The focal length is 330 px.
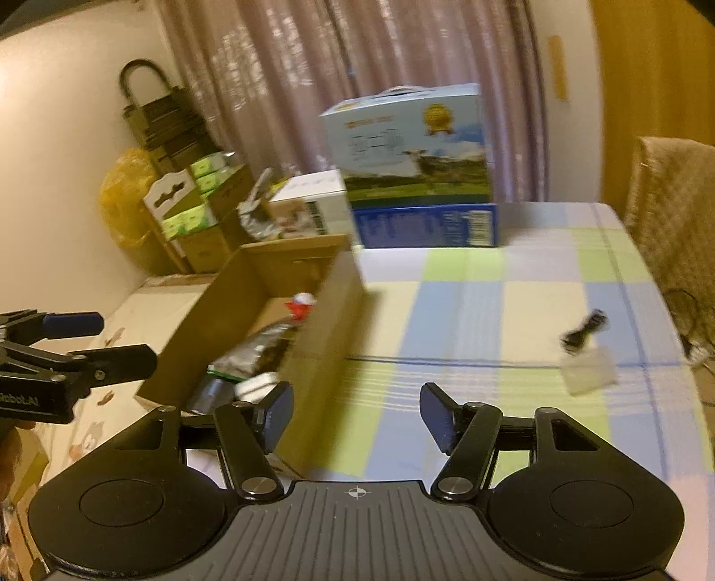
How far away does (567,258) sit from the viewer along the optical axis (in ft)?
1.71

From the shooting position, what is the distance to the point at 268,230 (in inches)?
51.17

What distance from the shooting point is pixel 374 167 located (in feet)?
1.85

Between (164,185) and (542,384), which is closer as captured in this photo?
(542,384)

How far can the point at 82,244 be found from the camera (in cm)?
120.4

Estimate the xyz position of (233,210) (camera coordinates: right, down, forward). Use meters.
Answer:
(-0.512, -0.409, 1.281)

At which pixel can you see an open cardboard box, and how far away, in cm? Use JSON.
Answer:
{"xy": [322, 321], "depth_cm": 41.7}

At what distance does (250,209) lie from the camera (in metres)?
1.25

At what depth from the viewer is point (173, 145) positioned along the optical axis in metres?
1.55

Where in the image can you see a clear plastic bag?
(588, 368)

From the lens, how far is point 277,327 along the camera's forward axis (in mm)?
490

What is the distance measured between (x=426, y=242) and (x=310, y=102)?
1.29m

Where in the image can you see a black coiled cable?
[586, 331]

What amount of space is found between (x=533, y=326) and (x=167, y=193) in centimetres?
160.8

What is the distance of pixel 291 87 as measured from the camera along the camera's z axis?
142.5cm

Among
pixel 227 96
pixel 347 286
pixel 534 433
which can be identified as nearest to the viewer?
pixel 534 433

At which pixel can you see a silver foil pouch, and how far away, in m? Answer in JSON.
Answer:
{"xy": [254, 348], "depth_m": 0.452}

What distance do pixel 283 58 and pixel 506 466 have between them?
1824 millimetres

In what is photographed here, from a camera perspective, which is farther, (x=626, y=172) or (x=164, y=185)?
(x=164, y=185)

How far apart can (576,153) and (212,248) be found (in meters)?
1.38

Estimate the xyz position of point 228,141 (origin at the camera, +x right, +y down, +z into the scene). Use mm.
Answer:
(-791, -1029, 1769)
